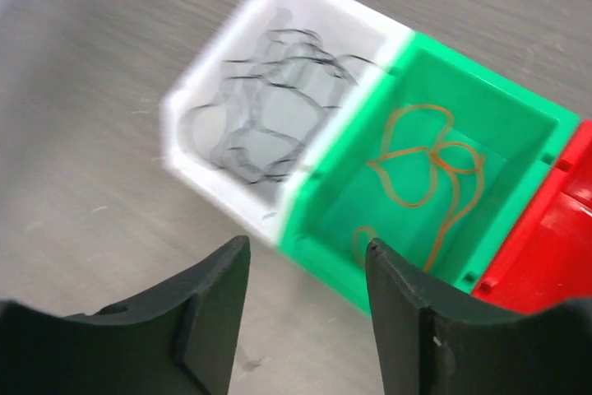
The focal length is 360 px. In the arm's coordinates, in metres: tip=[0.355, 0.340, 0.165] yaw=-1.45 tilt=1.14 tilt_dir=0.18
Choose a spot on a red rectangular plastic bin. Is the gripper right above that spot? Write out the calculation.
Red rectangular plastic bin: pixel (584, 246)
Where the gripper would land: (327, 266)
Error right in the picture ≈ 0.195 m
Error up in the picture ≈ 0.016 m
Picture right, in the arm's axes = (cos(yaw), sin(yaw)) = (cos(-1.45), sin(-1.45)) = (0.121, -0.993)
Picture up, in the arm's axes = (-sin(yaw), cos(yaw)) = (0.993, 0.121)
Move = error right × picture right + error up × picture up = 0.195 × (0.121, -0.993) + 0.016 × (0.993, 0.121) = (0.039, -0.192) m
Goal = tip + move = (0.355, 0.340) + (0.039, -0.192) = (0.394, 0.148) m
Length of the move = √(0.039² + (-0.192)²) = 0.196 m
Lined up (within 0.02 m)? 0.196 ≥ 0.02, so no
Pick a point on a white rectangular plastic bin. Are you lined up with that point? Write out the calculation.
White rectangular plastic bin: pixel (215, 102)
Where the gripper would land: (327, 266)
Error right in the picture ≈ -0.085 m
Error up in the picture ≈ 0.128 m
Picture right, in the arm's axes = (cos(yaw), sin(yaw)) = (cos(-1.45), sin(-1.45)) = (0.121, -0.993)
Picture up, in the arm's axes = (-sin(yaw), cos(yaw)) = (0.993, 0.121)
Move = error right × picture right + error up × picture up = -0.085 × (0.121, -0.993) + 0.128 × (0.993, 0.121) = (0.117, 0.100) m
Goal = tip + move = (0.355, 0.340) + (0.117, 0.100) = (0.472, 0.440) m
Length of the move = √(0.117² + 0.100²) = 0.154 m
Lined up (within 0.02 m)? 0.154 ≥ 0.02, so no
